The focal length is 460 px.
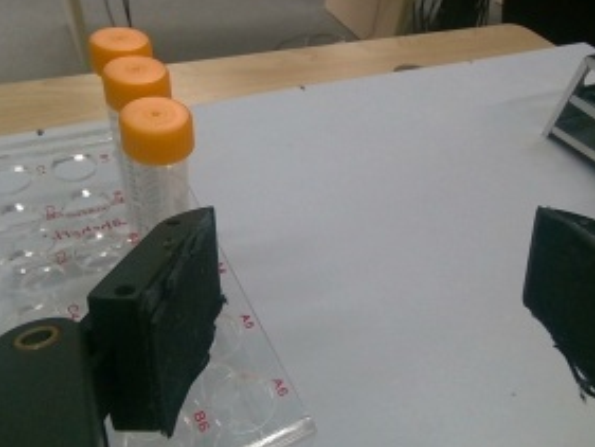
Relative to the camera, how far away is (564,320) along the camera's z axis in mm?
85

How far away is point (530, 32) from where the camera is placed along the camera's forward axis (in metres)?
0.601

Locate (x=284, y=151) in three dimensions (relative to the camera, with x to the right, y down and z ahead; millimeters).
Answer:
(-9, -51, 331)

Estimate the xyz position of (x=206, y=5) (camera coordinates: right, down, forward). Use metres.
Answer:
(-0.412, -0.997, 2.139)

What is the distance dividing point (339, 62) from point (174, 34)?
1636 millimetres

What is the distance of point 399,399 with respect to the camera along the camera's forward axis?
0.211 metres

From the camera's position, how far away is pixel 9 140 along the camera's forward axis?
308 millimetres

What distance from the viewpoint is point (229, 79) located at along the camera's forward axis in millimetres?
432

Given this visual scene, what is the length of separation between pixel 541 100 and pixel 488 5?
1.179 meters

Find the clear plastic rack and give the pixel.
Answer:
(37, 231)

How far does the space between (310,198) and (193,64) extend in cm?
22.1

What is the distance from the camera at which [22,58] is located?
5.432 feet

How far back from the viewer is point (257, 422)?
129mm

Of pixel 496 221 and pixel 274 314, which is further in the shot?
pixel 496 221

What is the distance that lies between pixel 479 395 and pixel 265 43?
6.320 ft

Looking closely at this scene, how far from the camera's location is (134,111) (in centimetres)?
13.9

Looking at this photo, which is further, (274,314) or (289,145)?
(289,145)

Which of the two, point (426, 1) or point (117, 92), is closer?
point (117, 92)
